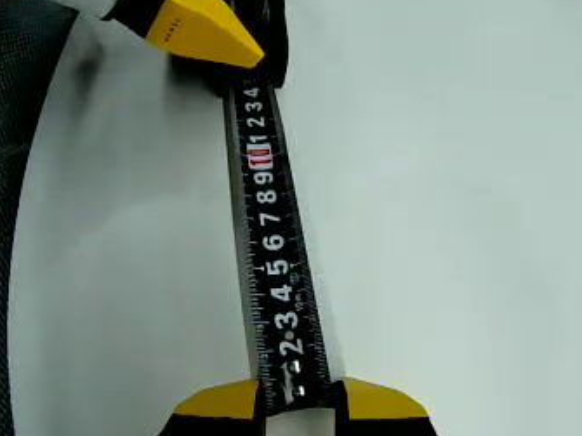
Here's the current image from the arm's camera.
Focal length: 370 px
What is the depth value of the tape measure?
Approximately 4.8 in.
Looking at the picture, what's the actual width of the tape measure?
It's about 0.9 in across.
